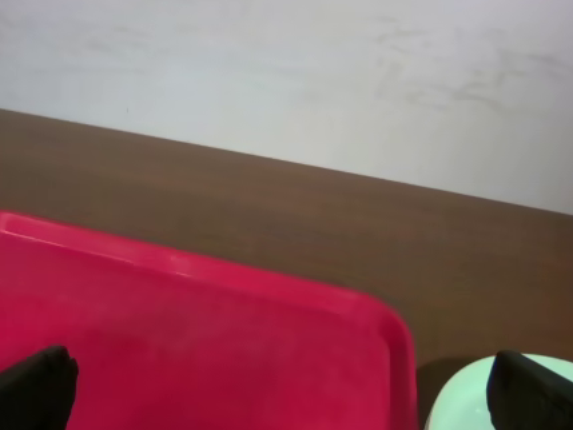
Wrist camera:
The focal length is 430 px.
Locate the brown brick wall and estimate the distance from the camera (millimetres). Not in the image
Find the white wall and give the pixel. column 257, row 52
